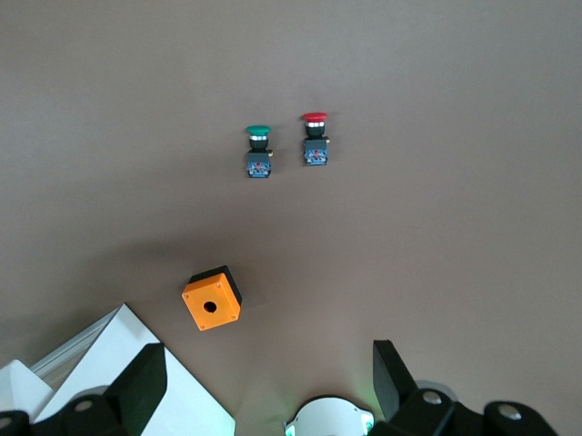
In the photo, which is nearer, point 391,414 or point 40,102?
point 391,414

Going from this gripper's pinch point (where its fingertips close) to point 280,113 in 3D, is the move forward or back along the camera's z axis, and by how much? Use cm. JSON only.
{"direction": "forward", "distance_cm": 38.6}

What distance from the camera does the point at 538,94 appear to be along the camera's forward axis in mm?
543

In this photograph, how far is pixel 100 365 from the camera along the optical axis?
0.523 meters

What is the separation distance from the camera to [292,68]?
0.529 metres

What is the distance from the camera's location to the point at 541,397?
0.743m

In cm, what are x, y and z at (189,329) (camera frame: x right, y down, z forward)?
(-20.0, 21.2, 67.6)

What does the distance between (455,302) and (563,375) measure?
0.310 m

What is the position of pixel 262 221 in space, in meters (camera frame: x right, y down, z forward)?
(-0.053, 0.003, 0.608)

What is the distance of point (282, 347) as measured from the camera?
2.277ft

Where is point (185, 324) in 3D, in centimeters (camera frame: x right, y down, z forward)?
(-20.6, 20.2, 67.3)

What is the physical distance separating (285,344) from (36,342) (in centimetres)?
48.7

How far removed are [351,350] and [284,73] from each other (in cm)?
52.7

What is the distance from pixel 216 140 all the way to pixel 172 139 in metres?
0.071

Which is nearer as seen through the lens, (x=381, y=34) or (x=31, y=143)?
(x=381, y=34)

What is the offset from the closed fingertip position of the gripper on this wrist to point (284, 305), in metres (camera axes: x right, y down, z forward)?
(-0.006, 0.103, 0.499)

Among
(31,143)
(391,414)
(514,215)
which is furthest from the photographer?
(514,215)

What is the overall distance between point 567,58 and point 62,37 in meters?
0.753

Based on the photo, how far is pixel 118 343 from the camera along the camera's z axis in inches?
22.86

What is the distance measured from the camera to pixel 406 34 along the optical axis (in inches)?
20.26

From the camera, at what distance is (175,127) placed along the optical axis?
555 millimetres

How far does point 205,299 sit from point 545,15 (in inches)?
26.51

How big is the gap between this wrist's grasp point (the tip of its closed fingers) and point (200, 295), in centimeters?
44.8

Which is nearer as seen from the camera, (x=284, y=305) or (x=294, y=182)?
(x=294, y=182)

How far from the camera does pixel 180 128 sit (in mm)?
556

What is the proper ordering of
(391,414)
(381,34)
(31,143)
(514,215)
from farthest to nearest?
1. (514,215)
2. (31,143)
3. (381,34)
4. (391,414)

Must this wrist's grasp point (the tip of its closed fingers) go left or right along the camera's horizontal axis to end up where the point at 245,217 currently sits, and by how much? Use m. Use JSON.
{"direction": "left", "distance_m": 0.072}
